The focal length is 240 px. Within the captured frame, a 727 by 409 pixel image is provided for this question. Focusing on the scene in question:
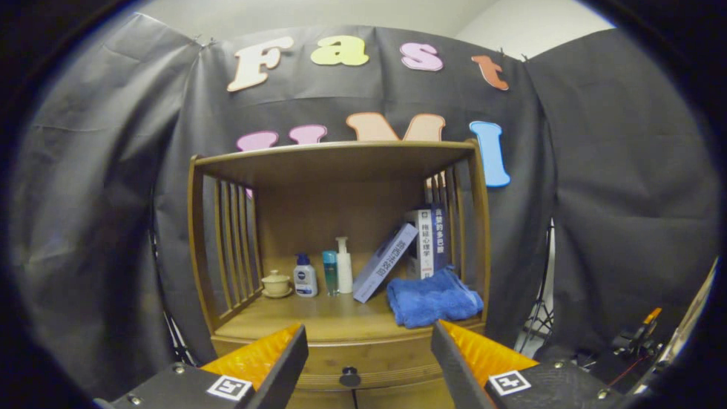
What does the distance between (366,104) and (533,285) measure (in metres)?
1.150

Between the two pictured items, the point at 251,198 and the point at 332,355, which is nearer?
the point at 332,355

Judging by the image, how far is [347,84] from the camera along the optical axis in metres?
0.830

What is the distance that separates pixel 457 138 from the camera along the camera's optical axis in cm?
84.8

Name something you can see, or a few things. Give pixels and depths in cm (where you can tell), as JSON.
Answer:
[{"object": "wooden cabinet", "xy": [336, 180]}, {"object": "dark round knob", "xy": [349, 377], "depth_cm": 32.4}, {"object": "small lidded cup", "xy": [275, 283], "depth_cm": 60.1}, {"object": "folded blue towel", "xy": [433, 299], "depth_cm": 40.4}, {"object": "countertop", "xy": [328, 316], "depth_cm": 47.3}]

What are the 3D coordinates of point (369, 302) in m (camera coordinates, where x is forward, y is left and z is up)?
(0.556, -0.015, -0.277)

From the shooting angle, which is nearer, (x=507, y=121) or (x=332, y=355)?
(x=332, y=355)

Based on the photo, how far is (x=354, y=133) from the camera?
31.55 inches

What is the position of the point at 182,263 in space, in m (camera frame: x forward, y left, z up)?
(0.611, 0.595, -0.197)

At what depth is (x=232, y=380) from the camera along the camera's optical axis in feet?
0.181

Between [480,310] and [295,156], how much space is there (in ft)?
1.584

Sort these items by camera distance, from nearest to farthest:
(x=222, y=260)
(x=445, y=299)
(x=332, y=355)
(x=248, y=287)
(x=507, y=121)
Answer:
(x=332, y=355) < (x=445, y=299) < (x=222, y=260) < (x=248, y=287) < (x=507, y=121)

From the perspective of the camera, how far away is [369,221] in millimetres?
746

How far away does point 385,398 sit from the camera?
0.321m

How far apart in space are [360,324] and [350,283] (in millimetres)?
237

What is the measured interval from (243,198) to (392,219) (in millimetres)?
449

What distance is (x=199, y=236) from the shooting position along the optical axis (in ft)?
1.246

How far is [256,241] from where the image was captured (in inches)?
26.92
